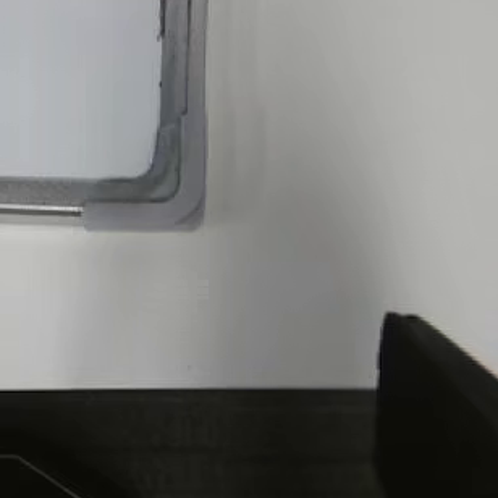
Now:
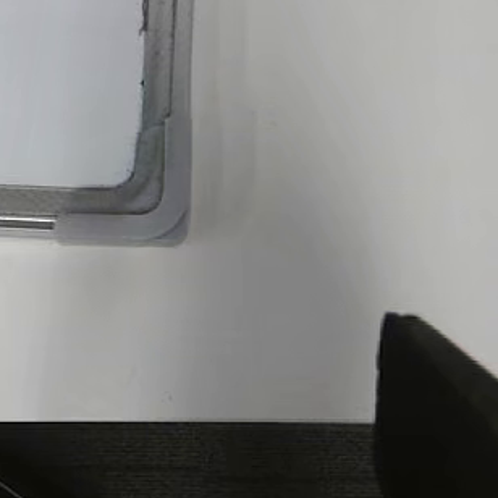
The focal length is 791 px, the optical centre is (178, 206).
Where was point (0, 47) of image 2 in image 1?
[30, 53]
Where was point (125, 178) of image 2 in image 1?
[145, 170]
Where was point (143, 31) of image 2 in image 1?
[160, 37]
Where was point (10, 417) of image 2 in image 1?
[42, 387]
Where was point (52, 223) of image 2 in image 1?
[79, 212]
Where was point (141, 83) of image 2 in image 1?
[159, 84]
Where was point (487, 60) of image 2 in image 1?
[478, 58]
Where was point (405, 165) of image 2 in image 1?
[402, 156]
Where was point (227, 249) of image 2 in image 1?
[238, 234]
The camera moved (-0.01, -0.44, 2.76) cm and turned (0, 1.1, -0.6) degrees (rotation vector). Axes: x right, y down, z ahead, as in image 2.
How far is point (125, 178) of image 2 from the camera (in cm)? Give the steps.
Match in image 1: (145, 170)
Lens distortion: small
Corrected for the turn = (145, 170) rotated by (0, -1.1, 0.6) degrees = (130, 170)
Parallax in y = 170 − 178 = -8 px, too small to triangulate
Depth ≈ 28.2 cm
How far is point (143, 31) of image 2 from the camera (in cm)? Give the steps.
Match in image 1: (160, 37)
Lens distortion: small
Corrected for the turn = (160, 37) rotated by (0, -1.1, 0.6) degrees = (147, 37)
Parallax in y = 37 − 31 = 6 px, too small to triangulate
Depth ≈ 29.4 cm
